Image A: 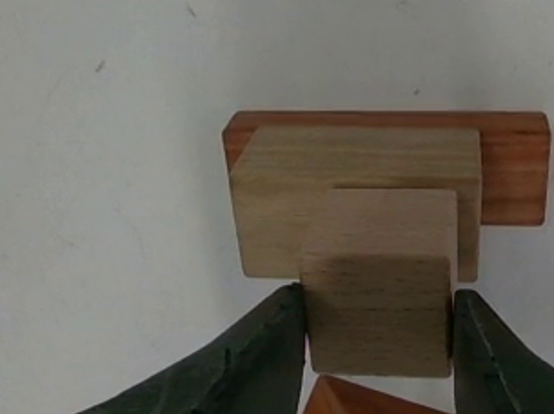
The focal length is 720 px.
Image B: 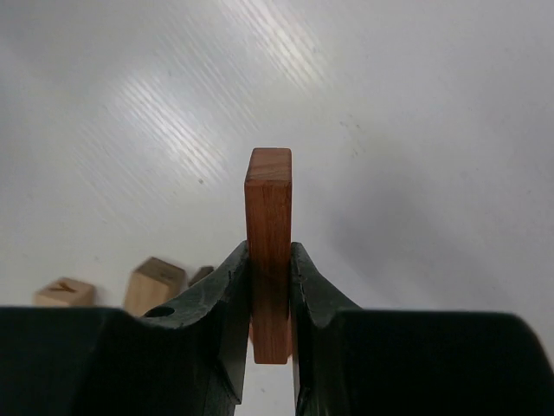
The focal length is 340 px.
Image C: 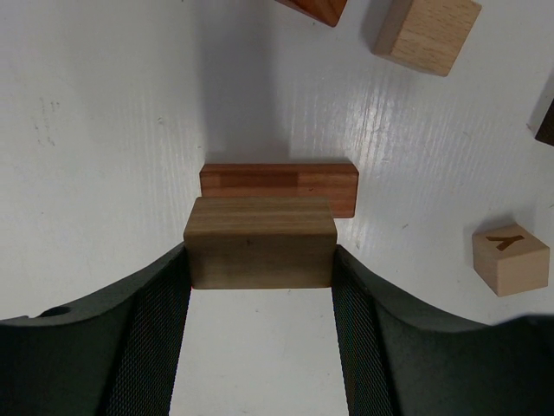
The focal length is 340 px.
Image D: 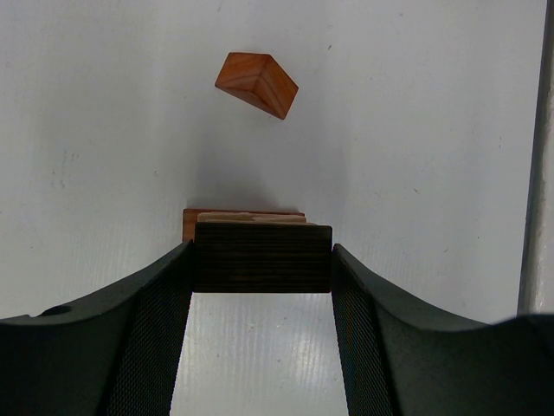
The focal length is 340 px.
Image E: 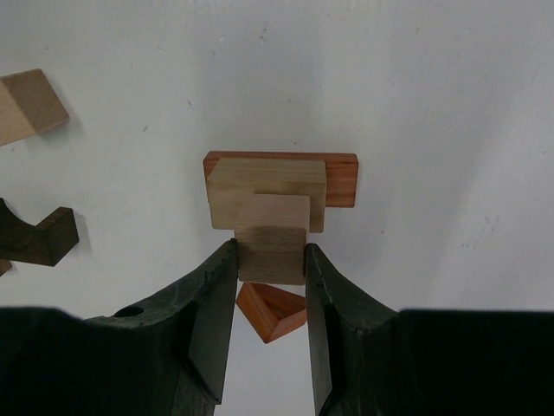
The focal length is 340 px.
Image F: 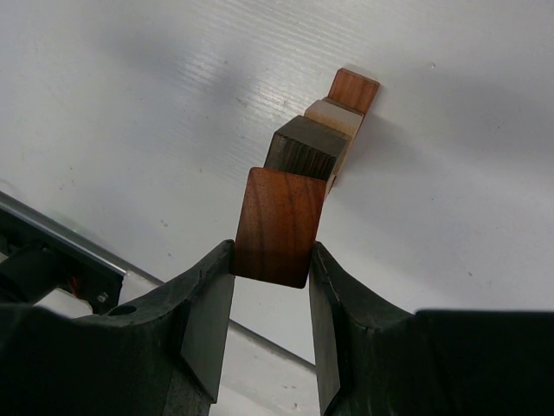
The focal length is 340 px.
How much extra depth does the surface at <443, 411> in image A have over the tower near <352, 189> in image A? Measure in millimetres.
95 millimetres
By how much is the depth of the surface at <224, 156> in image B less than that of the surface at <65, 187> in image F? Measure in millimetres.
132 millimetres
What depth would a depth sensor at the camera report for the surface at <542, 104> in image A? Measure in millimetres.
189 millimetres
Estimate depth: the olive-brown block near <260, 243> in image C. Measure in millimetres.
130 millimetres
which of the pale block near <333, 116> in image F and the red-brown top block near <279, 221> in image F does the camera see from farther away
the pale block
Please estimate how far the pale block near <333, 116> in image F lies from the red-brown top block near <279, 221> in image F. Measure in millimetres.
78 millimetres
